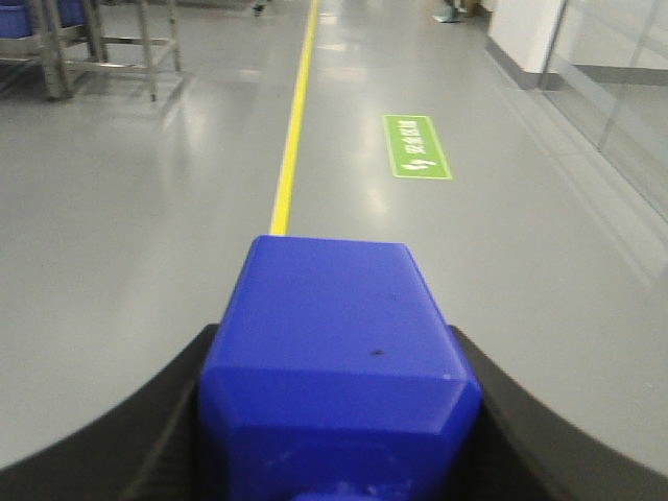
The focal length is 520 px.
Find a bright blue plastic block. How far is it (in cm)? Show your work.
Location: (339, 390)
Opposite edges: (204, 368), (469, 368)
Span in the image = 469 - 204 = 265 px
True span ≈ 4.8 cm
Depth = focal length × true span / span in the image = 520 × 4.8 / 265 = 9.4 cm
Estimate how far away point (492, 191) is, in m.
2.268
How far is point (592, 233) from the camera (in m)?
2.033
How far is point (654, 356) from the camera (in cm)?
150.3
